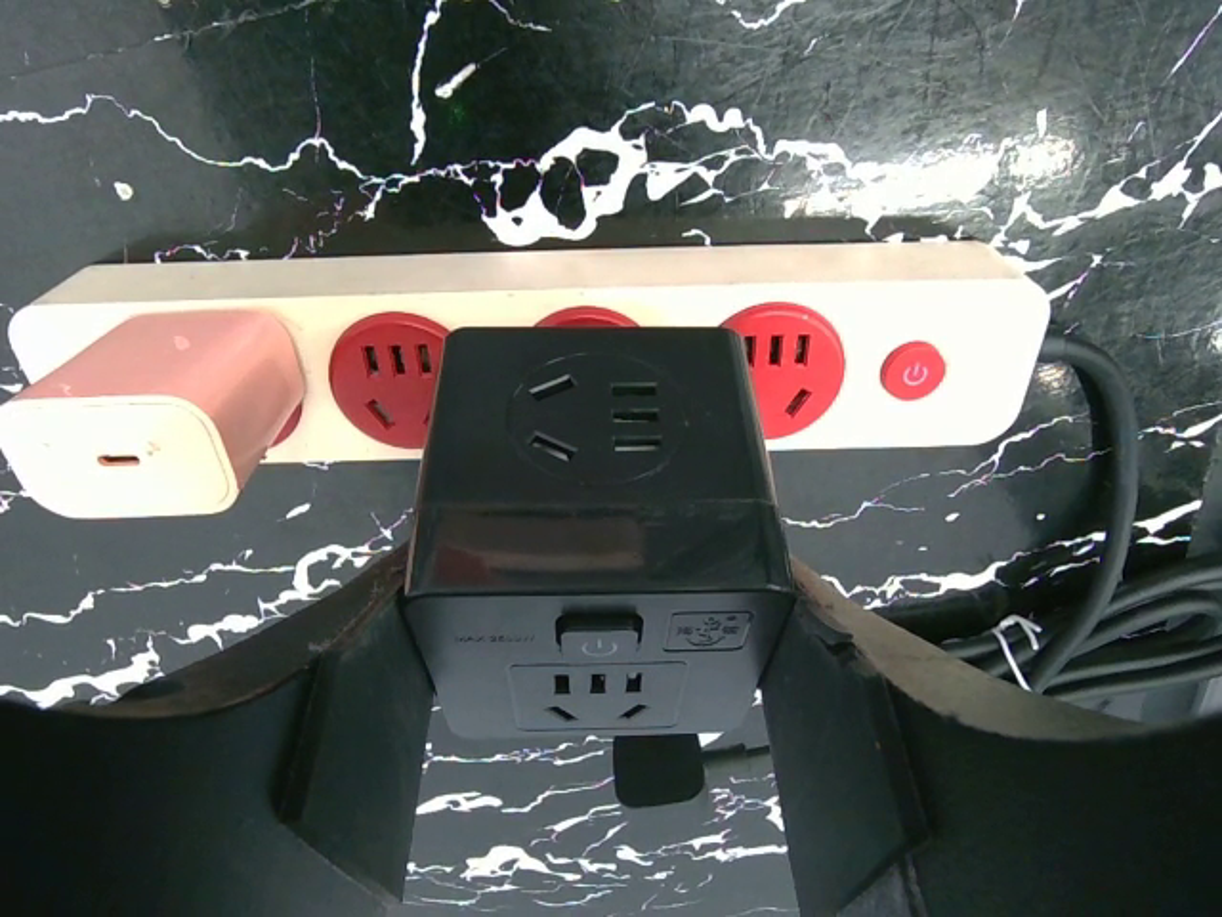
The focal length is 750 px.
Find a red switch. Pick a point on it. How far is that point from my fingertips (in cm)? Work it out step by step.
Where the fingertips would meet: at (604, 562), depth: about 14.9 cm
Red switch: at (913, 371), depth: about 18.2 cm
Forward = object depth - fingertip depth = 18.2 - 14.9 = 3.3 cm
Right of the fingertips: about 7.5 cm
Down from the fingertips: about -4.2 cm
Straight-line distance = sqrt(forward^2 + right^2 + down^2) = sqrt(3.3^2 + 7.5^2 + (-4.2)^2) = 9.2 cm
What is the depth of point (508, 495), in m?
0.117
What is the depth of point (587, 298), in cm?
17.2
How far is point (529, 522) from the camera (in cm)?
11.4
